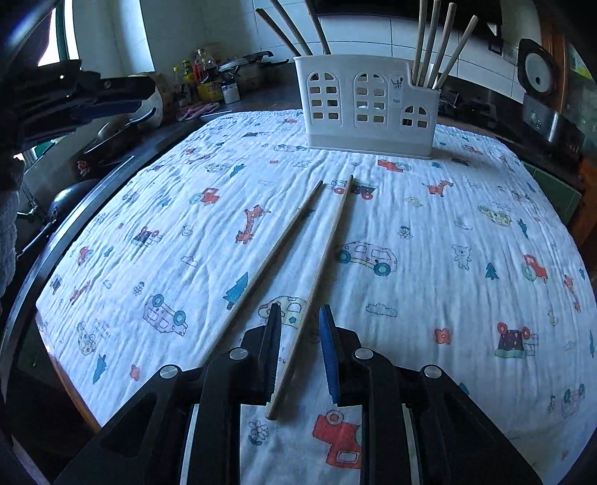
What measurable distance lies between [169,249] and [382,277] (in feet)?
0.660

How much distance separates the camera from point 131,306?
16.8cm

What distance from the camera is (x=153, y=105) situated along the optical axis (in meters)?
0.638

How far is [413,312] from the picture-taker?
0.139 m

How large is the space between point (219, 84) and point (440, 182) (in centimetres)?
96.4

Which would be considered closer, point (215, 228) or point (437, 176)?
point (215, 228)

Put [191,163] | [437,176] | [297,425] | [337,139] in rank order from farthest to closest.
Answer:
[191,163] → [337,139] → [437,176] → [297,425]

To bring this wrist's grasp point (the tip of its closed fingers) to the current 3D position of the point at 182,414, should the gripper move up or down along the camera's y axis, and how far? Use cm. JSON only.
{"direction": "down", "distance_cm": 1.6}

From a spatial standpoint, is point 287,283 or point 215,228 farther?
point 215,228

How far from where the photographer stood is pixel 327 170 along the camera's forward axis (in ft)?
0.863

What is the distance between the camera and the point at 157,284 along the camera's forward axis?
0.182 m

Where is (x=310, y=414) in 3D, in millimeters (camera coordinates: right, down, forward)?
(7, 90, 106)

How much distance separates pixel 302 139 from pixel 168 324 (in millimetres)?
331

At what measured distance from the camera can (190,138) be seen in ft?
1.546

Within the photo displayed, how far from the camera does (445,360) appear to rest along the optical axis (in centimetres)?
11.2

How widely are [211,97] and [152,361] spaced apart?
1.008m

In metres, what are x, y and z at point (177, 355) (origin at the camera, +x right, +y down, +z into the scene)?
(-0.087, 0.073, 0.138)

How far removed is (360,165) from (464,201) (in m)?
0.136

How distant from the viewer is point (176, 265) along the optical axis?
0.193 meters

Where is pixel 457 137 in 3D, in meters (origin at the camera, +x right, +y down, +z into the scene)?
(0.323, -0.236, 0.337)

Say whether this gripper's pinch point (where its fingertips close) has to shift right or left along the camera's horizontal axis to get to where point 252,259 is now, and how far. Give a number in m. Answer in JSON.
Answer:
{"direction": "left", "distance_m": 0.039}

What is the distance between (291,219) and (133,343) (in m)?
0.182

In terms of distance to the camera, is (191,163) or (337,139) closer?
(337,139)

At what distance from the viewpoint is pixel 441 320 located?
13.0 centimetres

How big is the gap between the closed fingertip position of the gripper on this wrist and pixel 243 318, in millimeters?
46

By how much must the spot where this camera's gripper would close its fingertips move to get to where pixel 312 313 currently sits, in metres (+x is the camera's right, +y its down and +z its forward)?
(0.009, 0.003, 0.019)

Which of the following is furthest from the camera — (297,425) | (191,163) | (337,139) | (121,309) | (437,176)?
(191,163)
